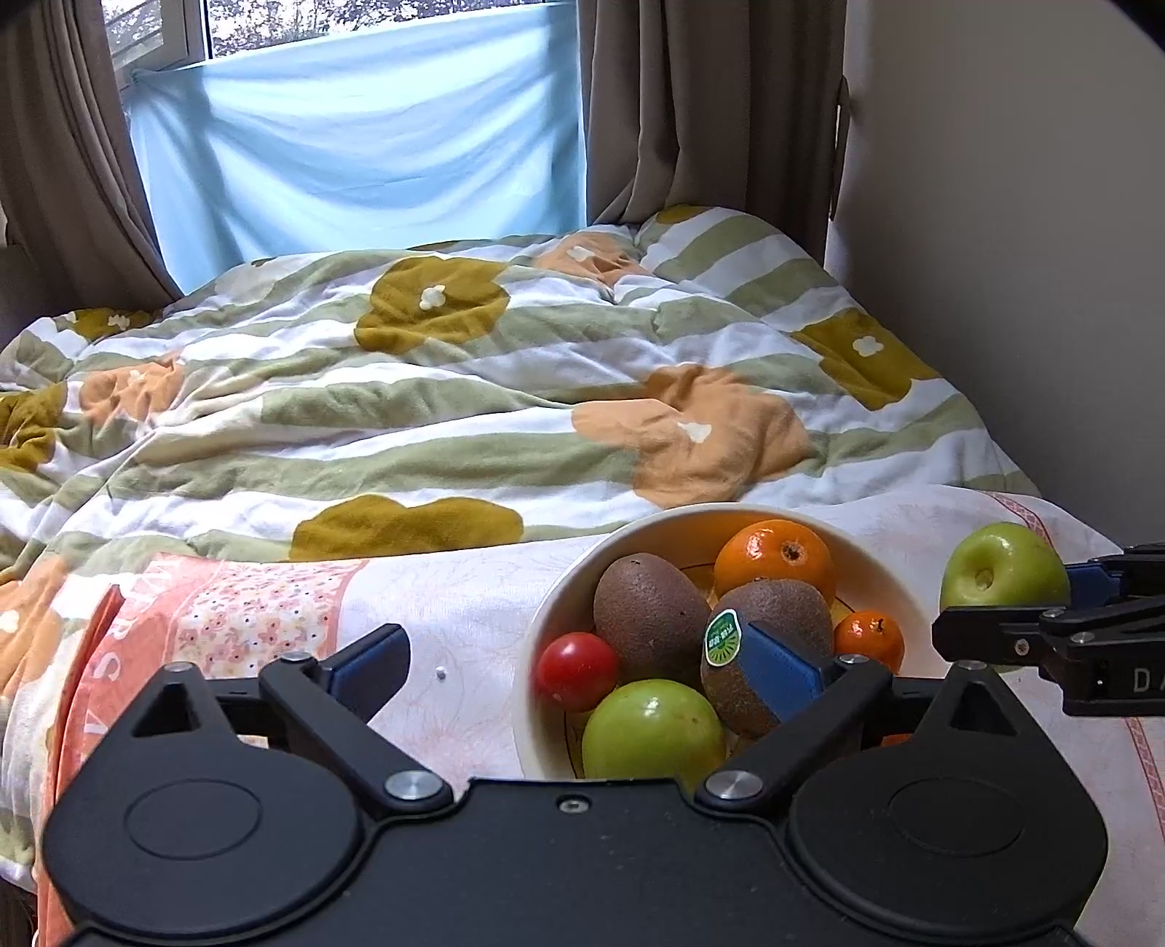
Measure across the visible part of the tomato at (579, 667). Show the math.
Real size ≈ 3.1 cm
Endpoints: (553, 701), (602, 640)
Size in the image = sqrt((602 - 553)^2 + (701 - 640)^2) = 78 px
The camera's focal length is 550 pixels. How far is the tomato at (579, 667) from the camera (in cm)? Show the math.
Distance = focal length * real size / size in the image = 550 * 3.1 / 78 = 21.9 cm
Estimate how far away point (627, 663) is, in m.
0.215
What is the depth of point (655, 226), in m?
1.036
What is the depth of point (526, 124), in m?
1.097
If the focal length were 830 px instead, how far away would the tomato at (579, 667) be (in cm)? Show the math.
Distance = focal length * real size / size in the image = 830 * 3.1 / 78 = 33.0 cm
